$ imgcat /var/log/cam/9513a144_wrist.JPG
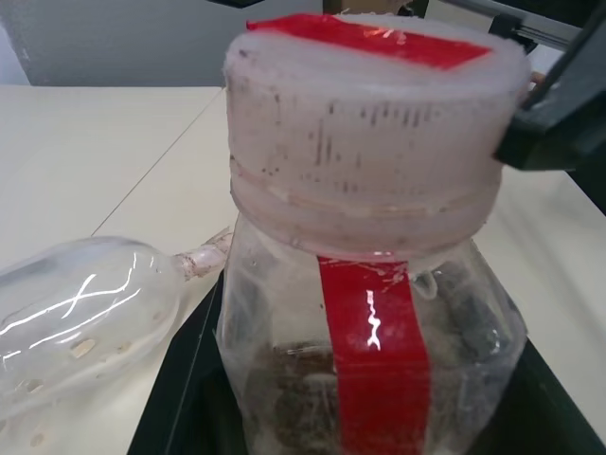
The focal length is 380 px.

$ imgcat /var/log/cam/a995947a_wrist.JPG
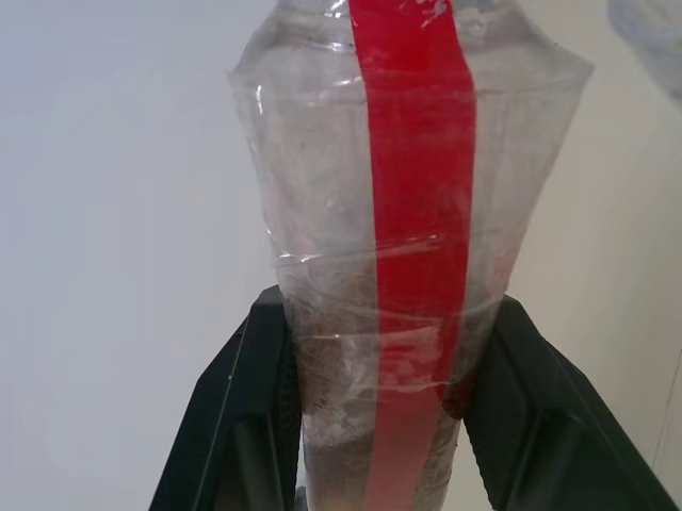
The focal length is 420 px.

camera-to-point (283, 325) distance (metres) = 0.070
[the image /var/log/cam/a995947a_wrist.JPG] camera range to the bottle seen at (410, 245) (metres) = 0.057
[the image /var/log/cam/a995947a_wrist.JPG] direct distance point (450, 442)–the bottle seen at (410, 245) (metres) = 0.044
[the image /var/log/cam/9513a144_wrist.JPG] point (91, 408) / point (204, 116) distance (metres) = 0.379
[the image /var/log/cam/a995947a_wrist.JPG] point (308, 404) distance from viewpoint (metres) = 0.079
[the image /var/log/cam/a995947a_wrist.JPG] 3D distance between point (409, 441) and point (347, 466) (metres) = 0.017
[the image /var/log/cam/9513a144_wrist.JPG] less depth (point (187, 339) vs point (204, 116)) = point (187, 339)
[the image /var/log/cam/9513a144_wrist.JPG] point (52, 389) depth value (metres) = 0.151
